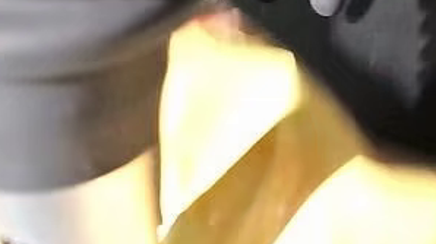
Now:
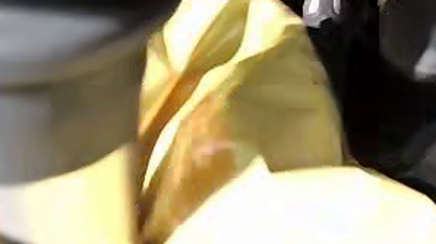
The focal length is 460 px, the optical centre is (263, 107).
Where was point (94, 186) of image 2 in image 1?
on the gripper
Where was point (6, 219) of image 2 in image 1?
on the gripper
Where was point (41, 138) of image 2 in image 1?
on the gripper
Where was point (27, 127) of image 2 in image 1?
on the gripper
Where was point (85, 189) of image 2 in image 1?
on the gripper
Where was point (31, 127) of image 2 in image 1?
on the gripper
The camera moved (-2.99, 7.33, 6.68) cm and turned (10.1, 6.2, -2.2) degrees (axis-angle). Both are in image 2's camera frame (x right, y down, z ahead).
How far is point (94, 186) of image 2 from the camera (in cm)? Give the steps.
Same point in image 1: it moves with the camera, so can't triangulate
Estimated depth ≈ 10.1 cm
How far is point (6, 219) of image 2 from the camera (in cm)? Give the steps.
Same point in image 1: it moves with the camera, so can't triangulate
Estimated depth ≈ 10.3 cm
